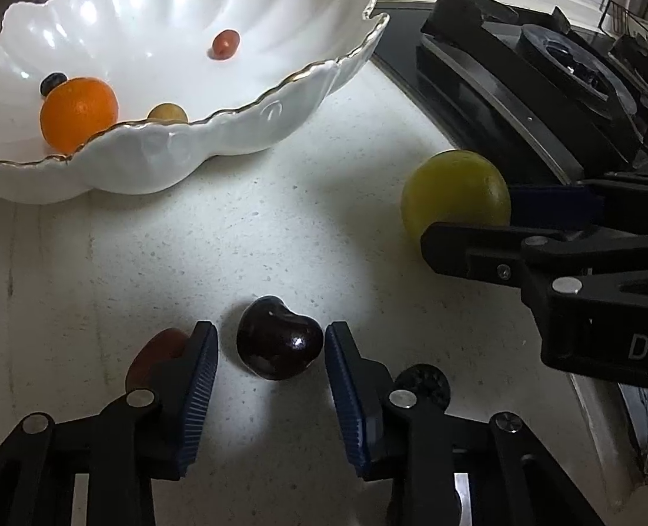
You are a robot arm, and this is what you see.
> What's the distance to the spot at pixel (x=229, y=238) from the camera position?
15.3 cm
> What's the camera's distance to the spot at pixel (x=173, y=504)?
9.9 cm
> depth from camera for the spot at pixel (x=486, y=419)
12.6 cm
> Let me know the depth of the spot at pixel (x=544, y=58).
19.5 cm
